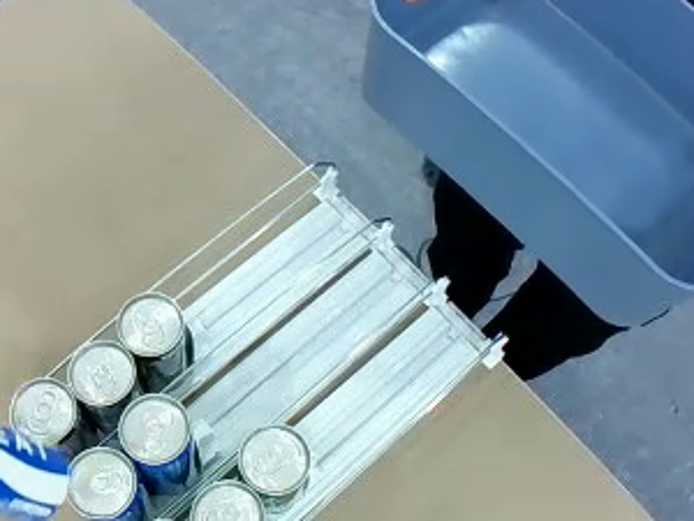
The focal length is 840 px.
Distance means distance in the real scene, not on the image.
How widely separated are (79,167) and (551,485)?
0.551 meters

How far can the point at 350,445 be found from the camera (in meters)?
0.716

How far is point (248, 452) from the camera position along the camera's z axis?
22.41 inches

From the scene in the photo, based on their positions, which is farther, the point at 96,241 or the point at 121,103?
the point at 121,103

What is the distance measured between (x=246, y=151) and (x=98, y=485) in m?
0.402

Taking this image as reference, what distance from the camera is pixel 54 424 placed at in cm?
57.3

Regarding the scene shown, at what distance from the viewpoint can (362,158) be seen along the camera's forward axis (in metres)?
1.912

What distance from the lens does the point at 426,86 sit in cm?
52.6

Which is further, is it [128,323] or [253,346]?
[253,346]

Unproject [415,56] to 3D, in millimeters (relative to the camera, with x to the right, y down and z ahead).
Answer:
(43, -129, 515)

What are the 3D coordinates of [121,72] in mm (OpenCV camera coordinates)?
(-241, -205, 864)

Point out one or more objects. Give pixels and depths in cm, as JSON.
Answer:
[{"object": "rack", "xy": [352, 299], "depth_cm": 77.4}, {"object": "blue plastic bin", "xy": [584, 98], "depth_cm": 61.8}]

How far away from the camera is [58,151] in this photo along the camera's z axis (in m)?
0.814

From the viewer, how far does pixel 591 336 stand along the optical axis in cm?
111.3

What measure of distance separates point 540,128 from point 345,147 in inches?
52.63

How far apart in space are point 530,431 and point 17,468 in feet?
1.559

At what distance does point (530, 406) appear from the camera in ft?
2.476

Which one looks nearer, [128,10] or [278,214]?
[278,214]
